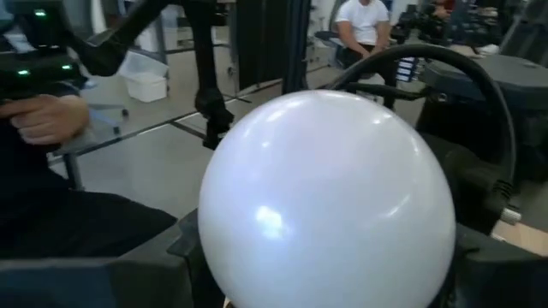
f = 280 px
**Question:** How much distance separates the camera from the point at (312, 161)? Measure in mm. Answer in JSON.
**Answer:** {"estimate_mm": 58}

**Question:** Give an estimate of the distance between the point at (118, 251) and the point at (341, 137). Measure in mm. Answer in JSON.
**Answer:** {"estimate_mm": 427}

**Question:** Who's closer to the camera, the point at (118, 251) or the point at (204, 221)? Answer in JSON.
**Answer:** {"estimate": "point at (204, 221)"}

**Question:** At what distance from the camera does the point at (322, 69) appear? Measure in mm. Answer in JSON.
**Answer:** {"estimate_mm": 4109}

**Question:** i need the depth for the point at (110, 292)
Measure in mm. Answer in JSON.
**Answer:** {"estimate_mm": 35}

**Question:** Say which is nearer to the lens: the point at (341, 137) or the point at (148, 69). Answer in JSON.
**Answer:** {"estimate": "point at (341, 137)"}

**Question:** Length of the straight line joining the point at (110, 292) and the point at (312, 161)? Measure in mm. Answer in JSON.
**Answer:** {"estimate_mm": 41}

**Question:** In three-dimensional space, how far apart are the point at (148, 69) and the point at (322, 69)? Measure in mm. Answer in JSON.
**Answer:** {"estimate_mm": 2424}

